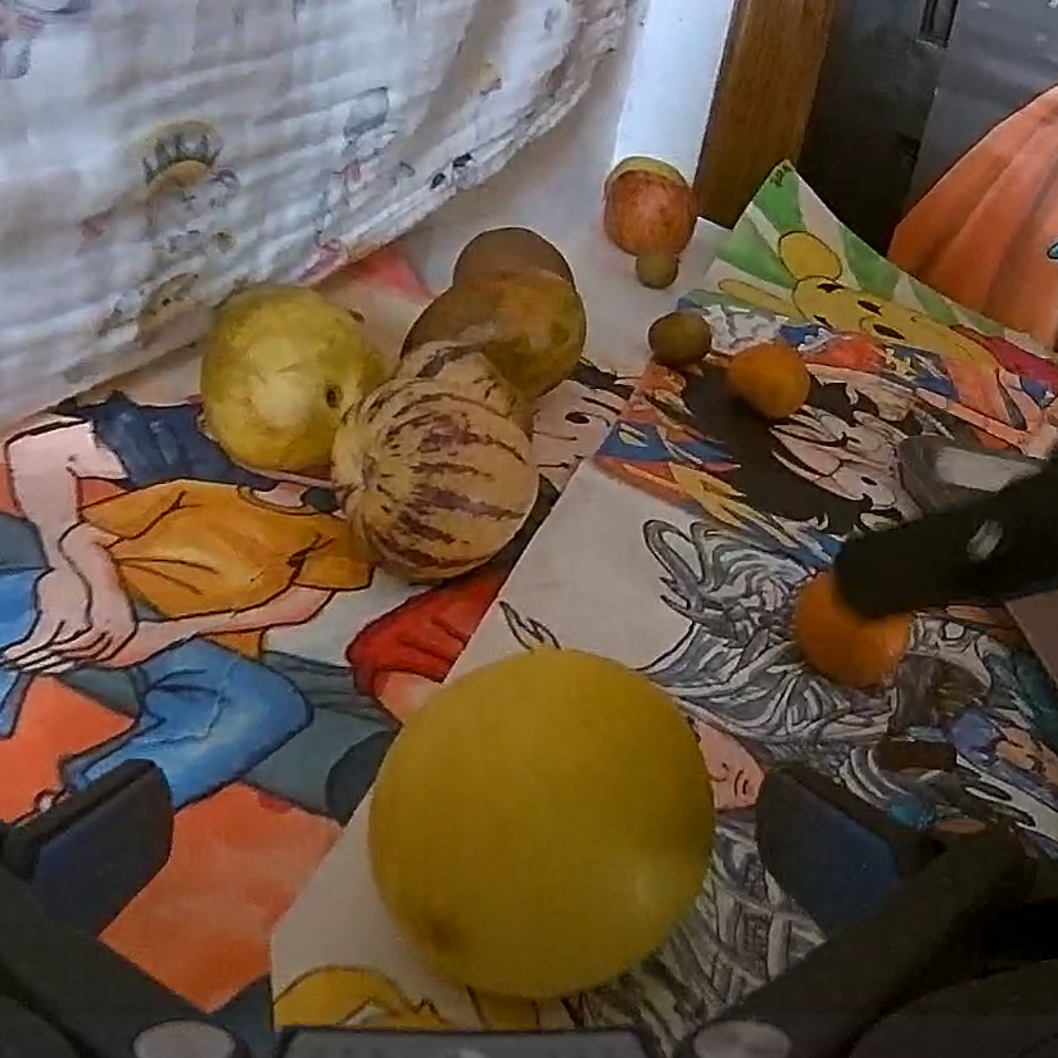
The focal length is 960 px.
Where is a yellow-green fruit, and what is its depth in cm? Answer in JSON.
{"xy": [288, 364], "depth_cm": 25.8}
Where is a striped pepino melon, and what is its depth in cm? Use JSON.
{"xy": [438, 479], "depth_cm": 22.6}
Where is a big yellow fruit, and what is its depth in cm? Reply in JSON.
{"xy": [545, 804], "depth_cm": 13.4}
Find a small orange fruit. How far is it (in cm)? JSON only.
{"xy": [851, 647], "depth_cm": 23.9}
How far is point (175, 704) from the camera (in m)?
0.191
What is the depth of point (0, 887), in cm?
7.7
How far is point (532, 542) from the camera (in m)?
0.267
